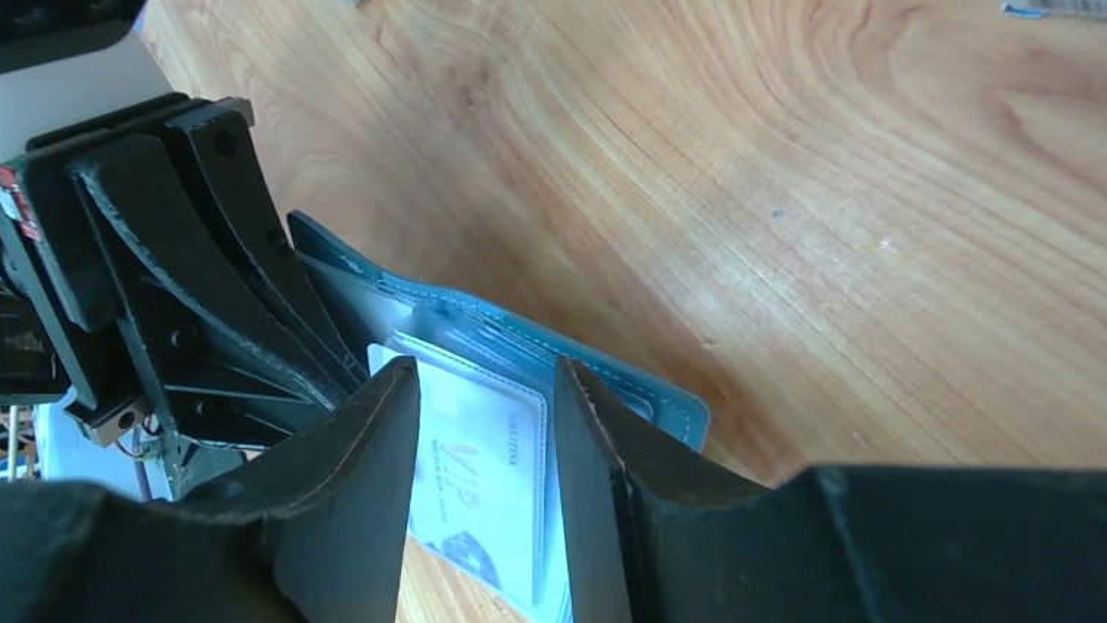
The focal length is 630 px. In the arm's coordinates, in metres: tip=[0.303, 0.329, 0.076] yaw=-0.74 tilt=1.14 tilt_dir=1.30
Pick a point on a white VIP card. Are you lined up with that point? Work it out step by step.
White VIP card: pixel (476, 498)
Spot straight below the gripper: (496, 370)
Offset right in the picture ≈ -0.022 m
Offset up in the picture ≈ -0.037 m
Picture right, in the arm's axes = (cos(yaw), sin(yaw)) = (cos(-0.74), sin(-0.74)) = (0.738, -0.674)
Picture up, in the arm's axes = (-sin(yaw), cos(yaw)) = (0.674, 0.738)
Move = offset right × picture right + offset up × picture up = -0.022 × (0.738, -0.674) + (-0.037) × (0.674, 0.738) = (-0.041, -0.012) m
New position = tip + move = (0.303, 0.329) + (-0.041, -0.012) = (0.262, 0.317) m
Length of the move = √((-0.041)² + (-0.012)²) = 0.043 m
Lined up (within 0.02 m)? 0.043 ≥ 0.02, so no
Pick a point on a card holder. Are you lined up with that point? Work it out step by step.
Card holder: pixel (480, 347)
Spot straight below the gripper: (496, 370)
Offset right in the picture ≈ -0.010 m
Offset up in the picture ≈ 0.006 m
Picture right, in the arm's axes = (cos(yaw), sin(yaw)) = (cos(-0.74), sin(-0.74)) = (0.738, -0.674)
Picture up, in the arm's axes = (-sin(yaw), cos(yaw)) = (0.674, 0.738)
Move = offset right × picture right + offset up × picture up = -0.010 × (0.738, -0.674) + 0.006 × (0.674, 0.738) = (-0.003, 0.011) m
New position = tip + move = (0.303, 0.329) + (-0.003, 0.011) = (0.300, 0.340) m
Length of the move = √((-0.003)² + 0.011²) = 0.011 m
Lined up (within 0.02 m)? 0.011 < 0.02, so yes
